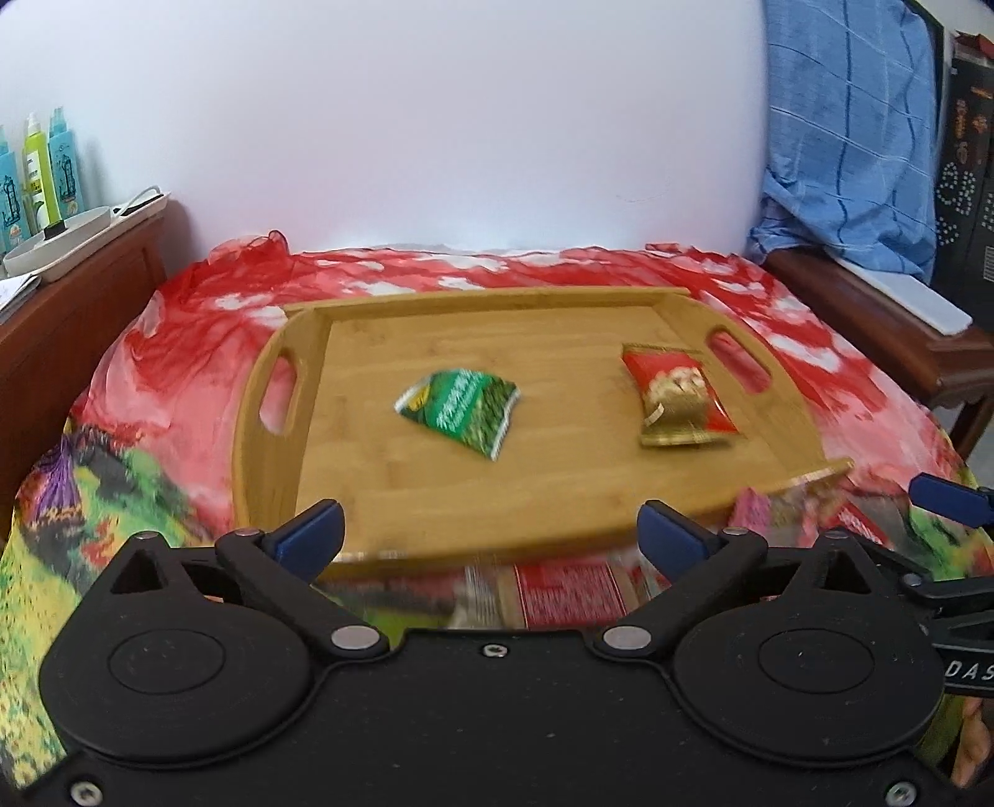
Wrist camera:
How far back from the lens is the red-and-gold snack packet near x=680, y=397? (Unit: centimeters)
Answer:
25.6 cm
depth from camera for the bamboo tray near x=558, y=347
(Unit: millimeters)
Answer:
354 mm
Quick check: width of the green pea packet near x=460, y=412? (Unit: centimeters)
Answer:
4.2 cm
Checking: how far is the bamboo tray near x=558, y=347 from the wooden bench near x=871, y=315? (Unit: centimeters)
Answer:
45.8 cm
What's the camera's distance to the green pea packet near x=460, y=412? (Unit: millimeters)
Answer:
264 mm
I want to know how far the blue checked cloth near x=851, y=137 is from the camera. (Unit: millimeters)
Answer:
511 mm
